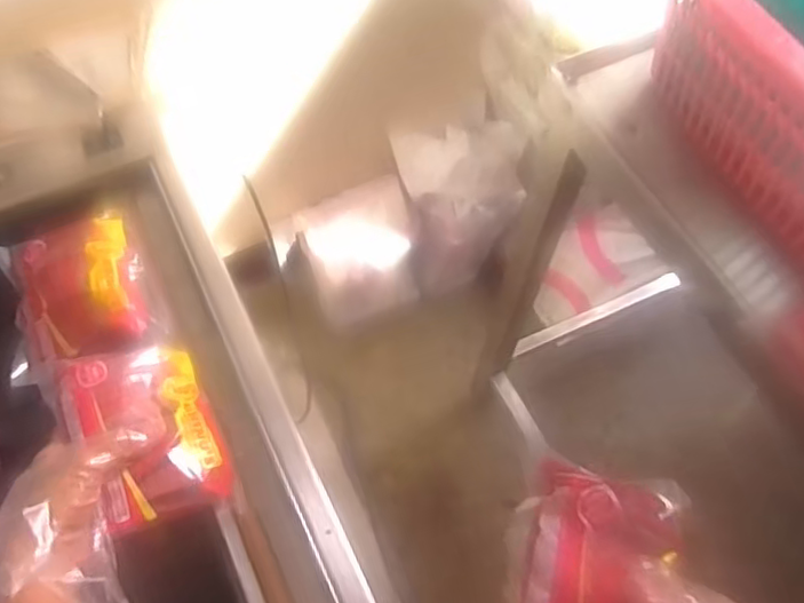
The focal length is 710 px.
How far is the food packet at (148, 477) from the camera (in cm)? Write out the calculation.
Edge pixels: (110, 353), (172, 515)
Actual size ≈ 12.7 cm
Size in the image = √((172 - 110)² + (515 - 353)²) = 173 px
Depth = focal length × actual size / size in the image = 710 × 12.7 / 173 = 52.1 cm
